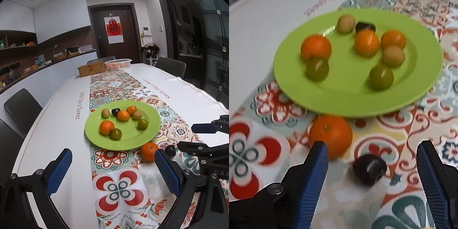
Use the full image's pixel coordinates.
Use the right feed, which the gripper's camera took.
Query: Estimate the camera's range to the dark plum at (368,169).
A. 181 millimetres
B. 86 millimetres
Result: A. 181 millimetres
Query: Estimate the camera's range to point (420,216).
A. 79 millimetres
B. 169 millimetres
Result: B. 169 millimetres
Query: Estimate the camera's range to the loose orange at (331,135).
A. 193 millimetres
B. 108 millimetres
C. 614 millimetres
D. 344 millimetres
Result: A. 193 millimetres
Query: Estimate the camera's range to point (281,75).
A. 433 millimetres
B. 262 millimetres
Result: B. 262 millimetres
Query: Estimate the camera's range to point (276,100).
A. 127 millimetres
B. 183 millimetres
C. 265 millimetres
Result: C. 265 millimetres
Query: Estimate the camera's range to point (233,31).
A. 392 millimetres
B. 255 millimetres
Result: A. 392 millimetres
